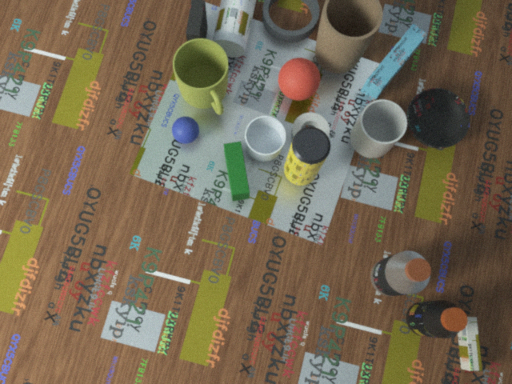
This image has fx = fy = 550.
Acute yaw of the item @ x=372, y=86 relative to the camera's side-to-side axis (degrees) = 51
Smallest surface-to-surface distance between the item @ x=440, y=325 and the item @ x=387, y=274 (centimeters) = 2.4
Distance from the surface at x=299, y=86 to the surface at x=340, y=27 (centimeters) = 14.6
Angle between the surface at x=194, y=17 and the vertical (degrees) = 90
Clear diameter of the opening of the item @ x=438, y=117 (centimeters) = 9.8
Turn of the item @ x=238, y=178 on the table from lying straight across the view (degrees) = 80
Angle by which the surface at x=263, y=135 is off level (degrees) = 0
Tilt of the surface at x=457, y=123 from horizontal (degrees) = 36
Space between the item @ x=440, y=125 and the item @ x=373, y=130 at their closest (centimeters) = 2.0
